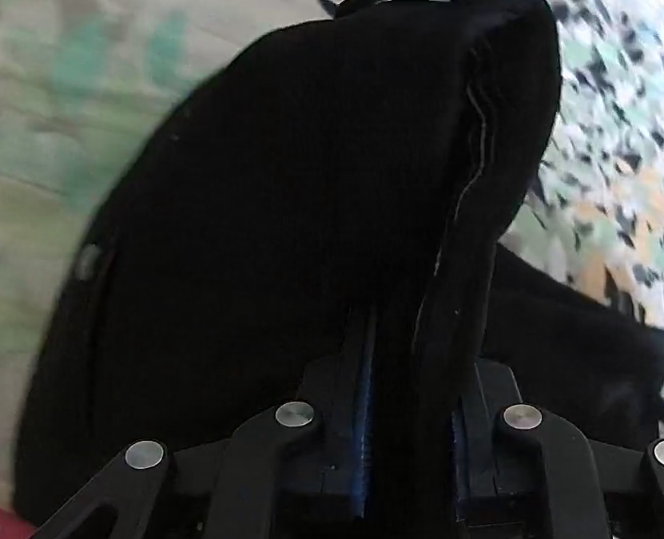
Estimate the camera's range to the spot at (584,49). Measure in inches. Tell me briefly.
Roughly 16.8in from the viewpoint.

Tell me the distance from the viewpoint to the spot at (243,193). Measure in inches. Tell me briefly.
Maybe 6.1in.

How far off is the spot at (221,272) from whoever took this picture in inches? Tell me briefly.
The spot at (221,272) sits about 6.4in away.

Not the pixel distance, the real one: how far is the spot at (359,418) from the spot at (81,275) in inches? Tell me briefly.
Looks like 6.9in.

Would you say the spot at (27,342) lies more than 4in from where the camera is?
Yep

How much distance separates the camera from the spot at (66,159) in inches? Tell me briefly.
The camera is 8.8in from the spot at (66,159).

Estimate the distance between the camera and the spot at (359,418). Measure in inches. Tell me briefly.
It's about 3.1in away.

